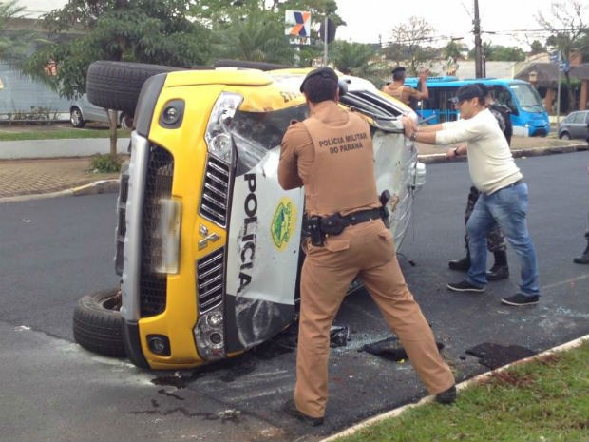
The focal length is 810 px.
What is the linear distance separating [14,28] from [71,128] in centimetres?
327

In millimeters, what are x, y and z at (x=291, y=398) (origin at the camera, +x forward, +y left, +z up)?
(4590, 19, -1001)

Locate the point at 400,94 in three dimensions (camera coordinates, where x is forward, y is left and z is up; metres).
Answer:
(12.08, -1.57, 1.87)

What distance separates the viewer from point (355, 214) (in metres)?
4.21

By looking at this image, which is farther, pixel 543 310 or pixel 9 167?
pixel 9 167

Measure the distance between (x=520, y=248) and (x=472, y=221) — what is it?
0.53 metres

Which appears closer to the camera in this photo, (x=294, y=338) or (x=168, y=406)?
(x=168, y=406)

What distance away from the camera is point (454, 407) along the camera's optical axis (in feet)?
14.3

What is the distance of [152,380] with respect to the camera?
4.94 metres

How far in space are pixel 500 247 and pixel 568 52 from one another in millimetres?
47804

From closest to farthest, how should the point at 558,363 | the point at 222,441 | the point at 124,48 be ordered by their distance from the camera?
the point at 222,441 < the point at 558,363 < the point at 124,48

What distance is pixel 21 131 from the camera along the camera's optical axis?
69.1 ft

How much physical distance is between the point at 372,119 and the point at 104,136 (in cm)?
1438

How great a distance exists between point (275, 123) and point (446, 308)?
8.04 feet

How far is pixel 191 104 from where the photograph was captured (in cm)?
450

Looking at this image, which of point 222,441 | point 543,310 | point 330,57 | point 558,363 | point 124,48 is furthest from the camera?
point 330,57

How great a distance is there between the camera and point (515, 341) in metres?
5.70

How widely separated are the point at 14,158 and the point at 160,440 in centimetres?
1493

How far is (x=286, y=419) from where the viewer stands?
4.36m

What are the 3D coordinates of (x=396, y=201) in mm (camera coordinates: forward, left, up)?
(6434, -806, 150)

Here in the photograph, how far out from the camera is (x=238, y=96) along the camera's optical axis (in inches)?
184

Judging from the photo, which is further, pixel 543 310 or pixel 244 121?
pixel 543 310

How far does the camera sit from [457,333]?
588 cm
